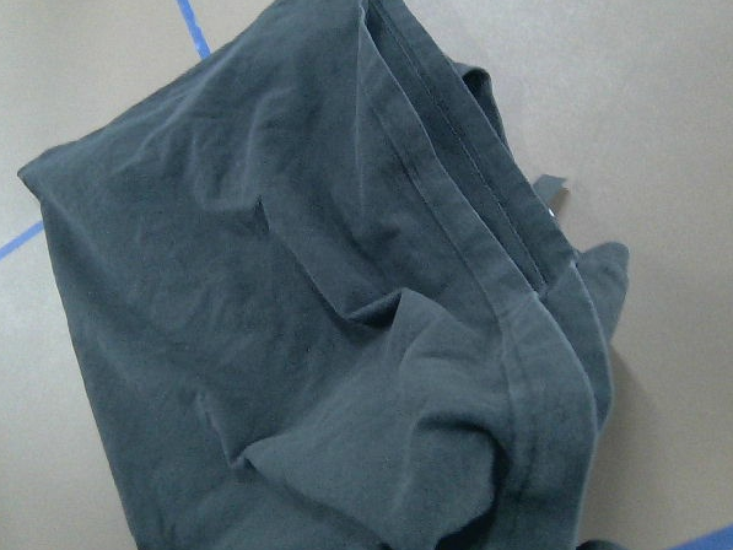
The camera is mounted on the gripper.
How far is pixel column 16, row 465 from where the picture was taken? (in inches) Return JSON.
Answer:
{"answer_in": 17.3}
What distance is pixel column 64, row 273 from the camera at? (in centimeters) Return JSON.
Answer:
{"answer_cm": 45.2}
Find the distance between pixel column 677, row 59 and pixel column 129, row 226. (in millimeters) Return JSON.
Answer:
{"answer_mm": 381}
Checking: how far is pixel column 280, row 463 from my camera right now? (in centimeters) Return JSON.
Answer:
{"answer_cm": 32.6}
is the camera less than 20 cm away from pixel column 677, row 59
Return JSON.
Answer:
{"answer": false}
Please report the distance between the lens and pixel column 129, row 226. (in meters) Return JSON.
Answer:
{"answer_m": 0.426}
